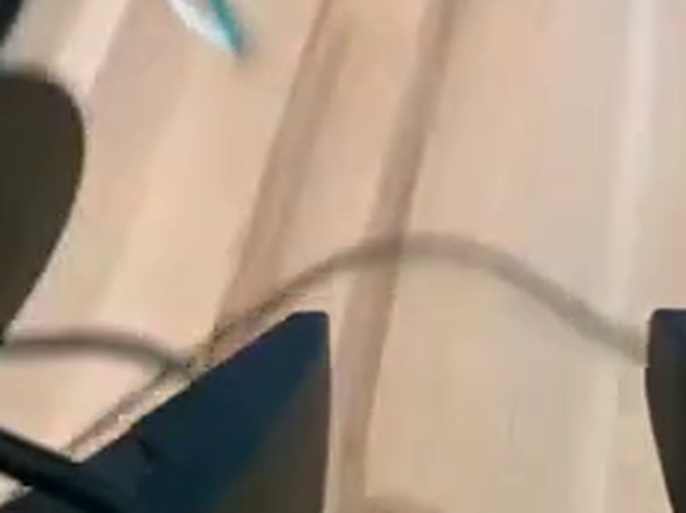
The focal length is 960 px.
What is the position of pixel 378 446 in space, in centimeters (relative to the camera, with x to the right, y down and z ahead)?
(1.1, 5.6, 29.0)

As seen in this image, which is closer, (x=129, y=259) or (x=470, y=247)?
(x=470, y=247)

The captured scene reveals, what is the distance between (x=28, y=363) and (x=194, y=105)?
0.370 ft

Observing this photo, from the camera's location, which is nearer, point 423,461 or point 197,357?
point 423,461

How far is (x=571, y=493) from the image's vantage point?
26.8 centimetres

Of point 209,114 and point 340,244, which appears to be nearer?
point 340,244

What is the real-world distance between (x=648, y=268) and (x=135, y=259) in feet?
0.577

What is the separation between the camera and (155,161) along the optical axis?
36.3 centimetres

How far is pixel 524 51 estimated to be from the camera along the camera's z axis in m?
0.339

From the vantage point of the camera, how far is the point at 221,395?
3.24 inches

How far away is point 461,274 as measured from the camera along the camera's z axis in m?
0.308

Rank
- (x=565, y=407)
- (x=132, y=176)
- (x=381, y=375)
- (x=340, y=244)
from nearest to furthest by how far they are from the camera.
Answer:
(x=565, y=407) → (x=381, y=375) → (x=340, y=244) → (x=132, y=176)

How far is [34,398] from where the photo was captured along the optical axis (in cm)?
33.1

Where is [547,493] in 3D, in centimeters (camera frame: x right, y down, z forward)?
(5.8, 6.6, 27.0)

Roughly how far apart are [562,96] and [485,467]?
13.0 centimetres

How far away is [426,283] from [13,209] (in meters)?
0.211

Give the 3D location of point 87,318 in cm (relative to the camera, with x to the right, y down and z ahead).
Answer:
(-8.8, 2.1, 34.0)

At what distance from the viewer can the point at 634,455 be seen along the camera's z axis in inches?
10.55

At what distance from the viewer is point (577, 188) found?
310 mm

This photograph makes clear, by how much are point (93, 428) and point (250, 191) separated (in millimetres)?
96

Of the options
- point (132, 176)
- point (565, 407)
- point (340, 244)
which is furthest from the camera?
point (132, 176)

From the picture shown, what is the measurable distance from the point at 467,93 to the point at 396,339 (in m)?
0.095

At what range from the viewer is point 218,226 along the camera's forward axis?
34.2 centimetres
